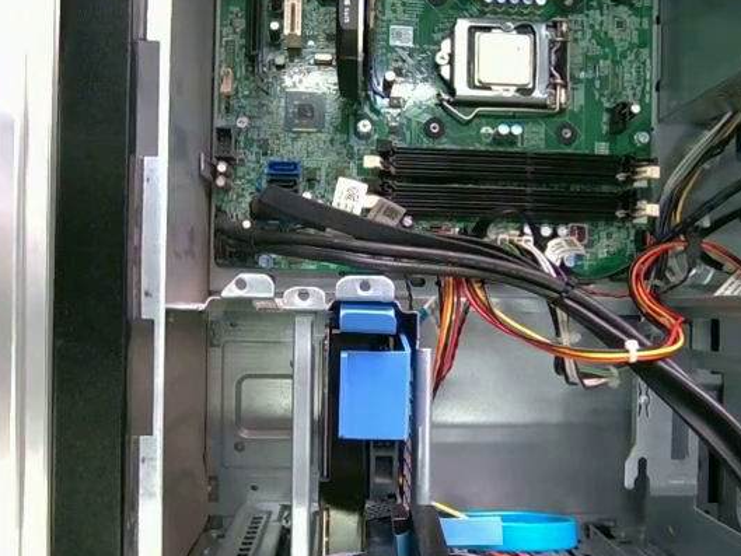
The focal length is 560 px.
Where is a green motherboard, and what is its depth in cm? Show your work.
Pixel: (279, 101)
Edge pixels: (216, 91), (652, 91)
Size in pixels = 652 - 216 = 436 px
Real size ≈ 24.5 cm
Distance from the camera = focal length · real size / size in pixels = 560 · 24.5 / 436 = 31.5 cm
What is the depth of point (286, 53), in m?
0.302
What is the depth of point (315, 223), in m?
0.237
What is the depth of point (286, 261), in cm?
29.8
